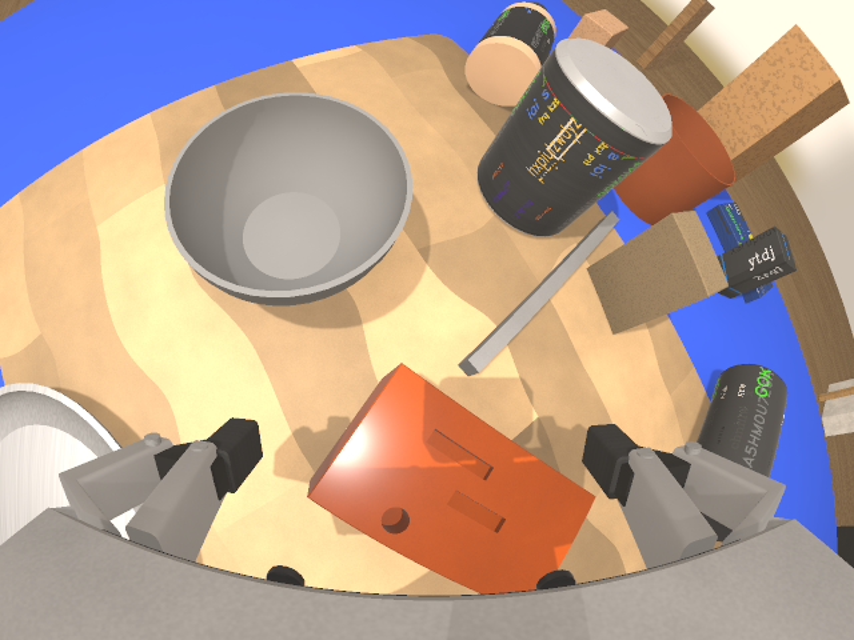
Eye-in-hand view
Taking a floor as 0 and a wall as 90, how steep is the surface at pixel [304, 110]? 82 deg
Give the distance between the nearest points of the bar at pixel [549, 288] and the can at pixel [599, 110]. 14 mm
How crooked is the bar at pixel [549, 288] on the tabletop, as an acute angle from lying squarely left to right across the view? 43 deg
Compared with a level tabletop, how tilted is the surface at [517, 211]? 90 deg
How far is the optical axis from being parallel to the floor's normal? 23 deg
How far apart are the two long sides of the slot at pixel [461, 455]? 6 mm
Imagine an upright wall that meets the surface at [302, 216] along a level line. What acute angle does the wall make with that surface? 90 deg
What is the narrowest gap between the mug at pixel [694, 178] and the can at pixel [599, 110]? 59 mm
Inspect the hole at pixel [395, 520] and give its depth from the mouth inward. 13 mm
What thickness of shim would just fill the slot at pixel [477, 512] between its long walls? 7 mm
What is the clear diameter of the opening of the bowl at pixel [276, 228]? 102 mm
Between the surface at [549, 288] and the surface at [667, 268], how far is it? 71 mm
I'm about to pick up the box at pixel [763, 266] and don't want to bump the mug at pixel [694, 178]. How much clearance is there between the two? 61 mm
